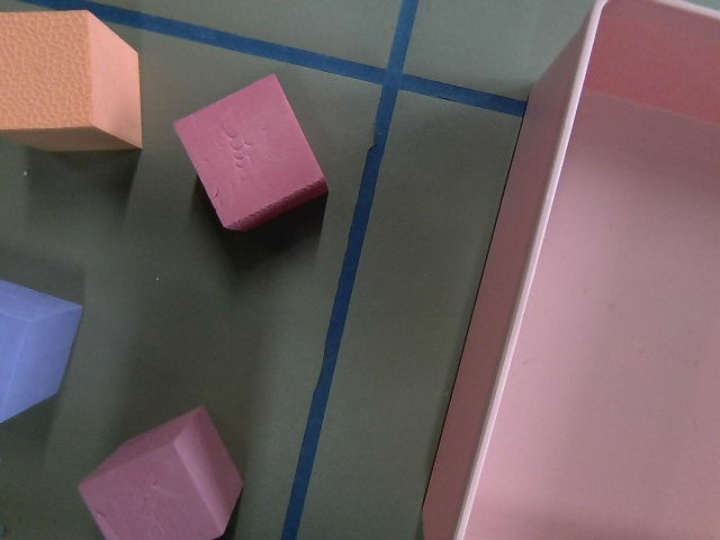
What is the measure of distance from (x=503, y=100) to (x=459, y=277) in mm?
117

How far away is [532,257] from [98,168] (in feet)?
0.884

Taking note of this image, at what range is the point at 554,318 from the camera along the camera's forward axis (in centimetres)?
34.1

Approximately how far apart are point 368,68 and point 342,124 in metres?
0.039

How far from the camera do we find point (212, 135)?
0.904ft

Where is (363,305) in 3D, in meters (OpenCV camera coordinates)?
(0.002, 0.024, 0.339)

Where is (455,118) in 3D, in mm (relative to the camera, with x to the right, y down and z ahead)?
(60, -96, 334)

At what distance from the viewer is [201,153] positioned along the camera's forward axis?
276 mm

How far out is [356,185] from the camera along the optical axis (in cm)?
33.5

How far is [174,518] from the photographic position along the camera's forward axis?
0.942 ft

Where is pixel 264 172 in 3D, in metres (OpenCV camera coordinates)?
(-0.051, -0.051, 0.277)

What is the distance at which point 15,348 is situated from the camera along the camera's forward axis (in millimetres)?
276

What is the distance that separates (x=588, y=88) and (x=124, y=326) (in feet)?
1.099

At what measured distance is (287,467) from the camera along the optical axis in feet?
1.130

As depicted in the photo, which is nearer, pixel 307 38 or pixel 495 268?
pixel 495 268

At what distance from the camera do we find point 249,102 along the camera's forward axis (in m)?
0.275

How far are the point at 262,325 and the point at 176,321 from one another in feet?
0.184

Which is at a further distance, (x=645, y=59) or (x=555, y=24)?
(x=555, y=24)

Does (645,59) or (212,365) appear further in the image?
(212,365)

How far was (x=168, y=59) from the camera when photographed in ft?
1.078

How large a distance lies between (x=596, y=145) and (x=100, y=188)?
31.9cm
